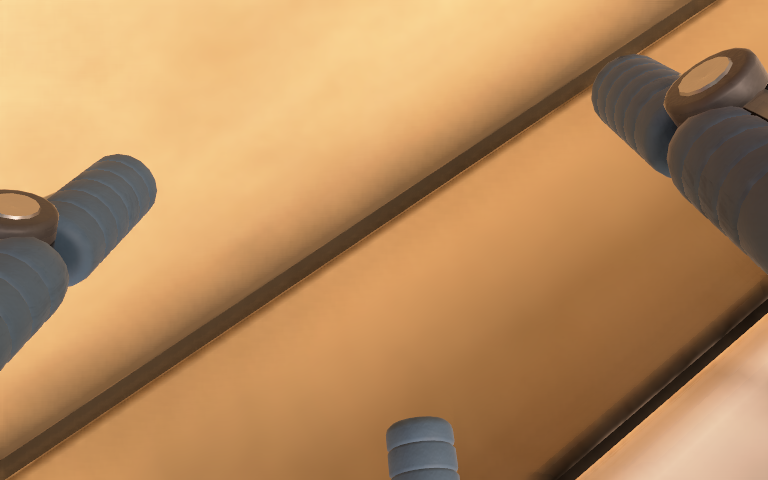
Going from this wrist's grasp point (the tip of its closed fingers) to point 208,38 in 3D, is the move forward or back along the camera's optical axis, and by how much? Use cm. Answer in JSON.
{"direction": "forward", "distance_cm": 2.9}

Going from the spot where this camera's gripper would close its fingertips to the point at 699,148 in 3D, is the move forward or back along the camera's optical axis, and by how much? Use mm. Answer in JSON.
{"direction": "back", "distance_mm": 69}

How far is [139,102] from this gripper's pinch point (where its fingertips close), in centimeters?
9.1

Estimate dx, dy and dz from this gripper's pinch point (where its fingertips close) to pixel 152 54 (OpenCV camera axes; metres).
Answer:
(-0.066, -0.059, 0.022)

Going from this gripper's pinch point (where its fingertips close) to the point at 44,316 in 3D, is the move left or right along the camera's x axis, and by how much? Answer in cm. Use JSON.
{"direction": "left", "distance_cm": 5.8}

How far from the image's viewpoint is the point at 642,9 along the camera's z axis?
1.142ft

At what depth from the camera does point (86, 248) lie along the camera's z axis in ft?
0.420

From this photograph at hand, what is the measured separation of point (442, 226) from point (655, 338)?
97 millimetres

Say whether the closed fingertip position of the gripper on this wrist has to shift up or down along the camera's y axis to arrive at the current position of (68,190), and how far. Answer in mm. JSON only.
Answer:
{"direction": "up", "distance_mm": 18}

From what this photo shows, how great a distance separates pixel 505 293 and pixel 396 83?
0.095 m

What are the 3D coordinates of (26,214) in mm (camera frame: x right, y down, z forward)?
(-62, -4, 120)

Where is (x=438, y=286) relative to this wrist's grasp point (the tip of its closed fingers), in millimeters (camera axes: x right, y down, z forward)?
(20, 11, 119)

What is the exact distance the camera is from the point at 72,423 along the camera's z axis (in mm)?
287

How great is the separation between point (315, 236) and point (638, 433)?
169 mm

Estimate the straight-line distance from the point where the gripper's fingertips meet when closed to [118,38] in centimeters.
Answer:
9.4

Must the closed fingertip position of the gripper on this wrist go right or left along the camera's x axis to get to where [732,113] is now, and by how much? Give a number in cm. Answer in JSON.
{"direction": "right", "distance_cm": 4.8}

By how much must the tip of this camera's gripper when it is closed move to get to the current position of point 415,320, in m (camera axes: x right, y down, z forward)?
(0.010, 0.025, 0.112)

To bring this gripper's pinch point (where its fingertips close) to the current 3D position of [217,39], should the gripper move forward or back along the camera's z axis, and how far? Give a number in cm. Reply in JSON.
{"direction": "forward", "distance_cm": 3.2}

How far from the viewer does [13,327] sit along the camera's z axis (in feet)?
0.343

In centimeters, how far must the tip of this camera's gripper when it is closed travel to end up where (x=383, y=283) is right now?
12.2
